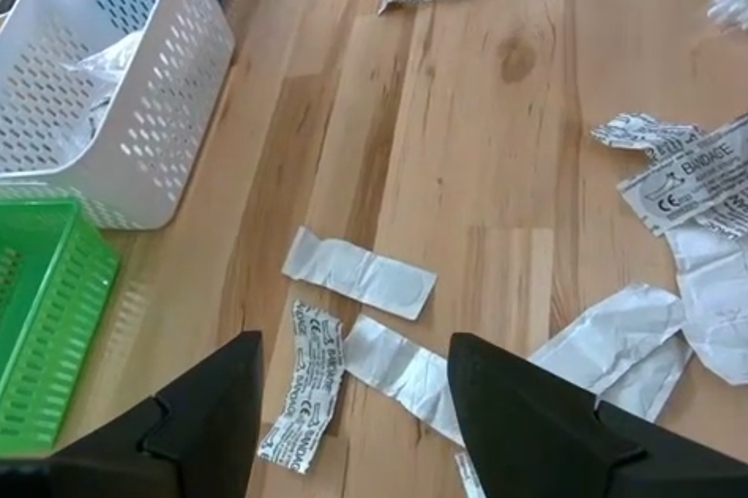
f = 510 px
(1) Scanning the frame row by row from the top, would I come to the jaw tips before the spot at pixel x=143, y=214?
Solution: No.
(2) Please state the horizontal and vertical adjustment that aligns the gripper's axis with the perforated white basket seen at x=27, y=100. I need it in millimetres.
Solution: The gripper should go 221 millimetres left and 47 millimetres up.
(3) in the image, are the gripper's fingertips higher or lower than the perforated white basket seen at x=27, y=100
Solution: In the image, the gripper's fingertips appear lower than the perforated white basket seen at x=27, y=100.
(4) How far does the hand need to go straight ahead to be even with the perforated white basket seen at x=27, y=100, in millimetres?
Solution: 305 millimetres more.
